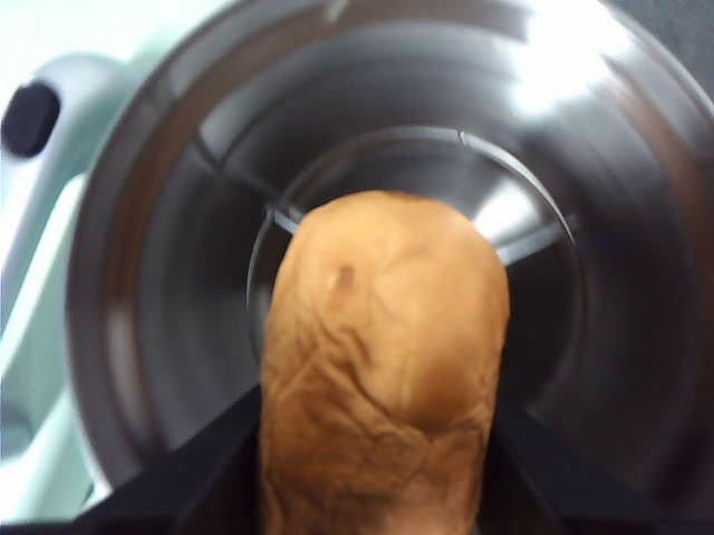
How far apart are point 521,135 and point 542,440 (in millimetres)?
116

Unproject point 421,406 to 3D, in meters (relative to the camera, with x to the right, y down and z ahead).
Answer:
(0.009, 0.022, 0.080)

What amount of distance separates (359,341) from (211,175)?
9.2 cm

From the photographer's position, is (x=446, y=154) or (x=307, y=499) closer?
(x=307, y=499)

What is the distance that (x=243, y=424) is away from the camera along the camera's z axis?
0.306 ft

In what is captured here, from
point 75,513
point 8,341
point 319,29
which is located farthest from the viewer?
point 75,513

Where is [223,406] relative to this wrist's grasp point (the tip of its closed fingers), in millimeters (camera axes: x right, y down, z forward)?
(-44, 13, 30)

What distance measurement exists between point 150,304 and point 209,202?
0.116 feet

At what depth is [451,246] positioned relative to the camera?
90 mm

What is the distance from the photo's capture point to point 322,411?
0.269 feet

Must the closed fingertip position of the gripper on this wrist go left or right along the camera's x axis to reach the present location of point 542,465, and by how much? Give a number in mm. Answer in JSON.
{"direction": "right", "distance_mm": 27}

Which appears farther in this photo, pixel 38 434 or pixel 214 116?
pixel 38 434

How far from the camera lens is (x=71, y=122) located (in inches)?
5.25

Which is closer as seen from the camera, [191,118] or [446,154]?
[191,118]

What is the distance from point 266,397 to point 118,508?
27mm

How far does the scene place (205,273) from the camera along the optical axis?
15.9cm

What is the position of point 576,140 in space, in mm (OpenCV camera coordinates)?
(65, -39, 157)

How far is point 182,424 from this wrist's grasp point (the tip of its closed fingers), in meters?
0.061

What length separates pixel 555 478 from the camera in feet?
0.247

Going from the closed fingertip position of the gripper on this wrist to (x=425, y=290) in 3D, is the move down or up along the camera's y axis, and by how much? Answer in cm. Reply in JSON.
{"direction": "up", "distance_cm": 2.6}

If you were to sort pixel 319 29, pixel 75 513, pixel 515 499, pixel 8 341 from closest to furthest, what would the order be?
1. pixel 515 499
2. pixel 319 29
3. pixel 8 341
4. pixel 75 513

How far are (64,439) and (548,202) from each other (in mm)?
194

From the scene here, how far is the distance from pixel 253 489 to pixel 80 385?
7.1 cm

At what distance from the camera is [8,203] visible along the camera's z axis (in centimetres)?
13.7

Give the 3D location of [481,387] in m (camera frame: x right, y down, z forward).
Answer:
(0.020, 0.021, 0.086)

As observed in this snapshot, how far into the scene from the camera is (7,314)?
14.4 centimetres

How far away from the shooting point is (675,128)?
0.426 ft
